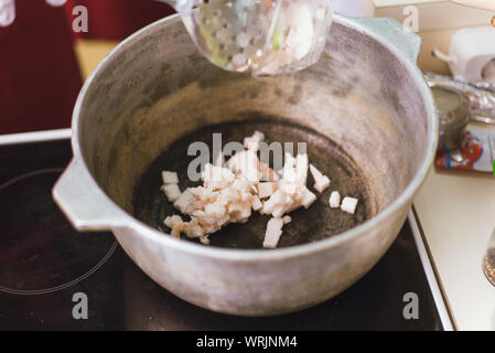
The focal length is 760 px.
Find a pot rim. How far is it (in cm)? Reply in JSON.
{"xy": [264, 253], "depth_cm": 52.6}
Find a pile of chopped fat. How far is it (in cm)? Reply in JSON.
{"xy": [241, 193], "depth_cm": 69.8}
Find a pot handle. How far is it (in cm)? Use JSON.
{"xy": [393, 34], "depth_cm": 66.5}
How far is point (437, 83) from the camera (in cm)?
76.6
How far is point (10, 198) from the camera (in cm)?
72.1
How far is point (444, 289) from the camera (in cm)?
65.2
